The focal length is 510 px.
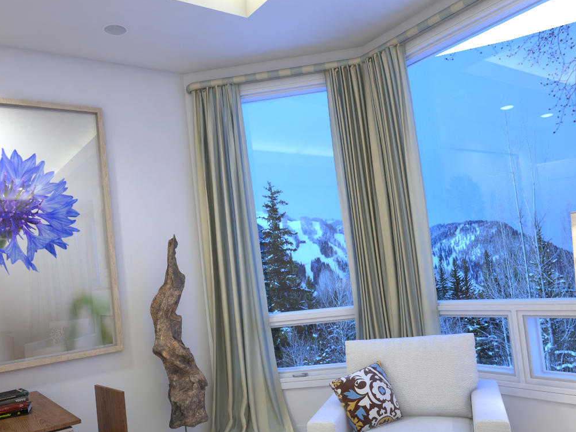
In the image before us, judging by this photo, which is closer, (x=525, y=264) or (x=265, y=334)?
(x=525, y=264)

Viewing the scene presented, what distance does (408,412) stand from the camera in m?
2.34

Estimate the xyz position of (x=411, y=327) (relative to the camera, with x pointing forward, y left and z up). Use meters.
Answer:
(3.03, -0.75, -0.67)

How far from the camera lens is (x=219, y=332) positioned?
331 cm

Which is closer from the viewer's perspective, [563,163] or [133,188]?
[563,163]

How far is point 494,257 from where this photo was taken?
272cm

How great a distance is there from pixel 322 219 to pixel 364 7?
1291 mm

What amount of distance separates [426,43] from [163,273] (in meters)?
2.09

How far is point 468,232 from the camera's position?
9.34 ft

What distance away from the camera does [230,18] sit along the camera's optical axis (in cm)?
284

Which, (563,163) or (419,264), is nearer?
(563,163)

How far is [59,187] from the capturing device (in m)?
2.92

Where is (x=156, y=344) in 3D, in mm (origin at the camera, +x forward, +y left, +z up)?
(2904, 760, -742)

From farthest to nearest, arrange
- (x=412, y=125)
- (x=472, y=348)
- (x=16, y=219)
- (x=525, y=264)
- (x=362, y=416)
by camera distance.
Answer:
1. (x=412, y=125)
2. (x=16, y=219)
3. (x=525, y=264)
4. (x=472, y=348)
5. (x=362, y=416)

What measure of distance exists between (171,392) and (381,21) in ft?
8.23

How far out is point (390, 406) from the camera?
227cm

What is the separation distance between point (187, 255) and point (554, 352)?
219 cm

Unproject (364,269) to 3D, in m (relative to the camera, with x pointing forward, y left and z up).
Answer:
(3.20, -0.49, -0.34)

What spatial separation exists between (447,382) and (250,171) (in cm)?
181

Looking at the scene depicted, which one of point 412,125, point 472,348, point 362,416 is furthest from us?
point 412,125

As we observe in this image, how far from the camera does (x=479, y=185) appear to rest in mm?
2793

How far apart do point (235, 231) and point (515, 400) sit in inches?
75.1

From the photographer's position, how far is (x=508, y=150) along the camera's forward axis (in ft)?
8.72
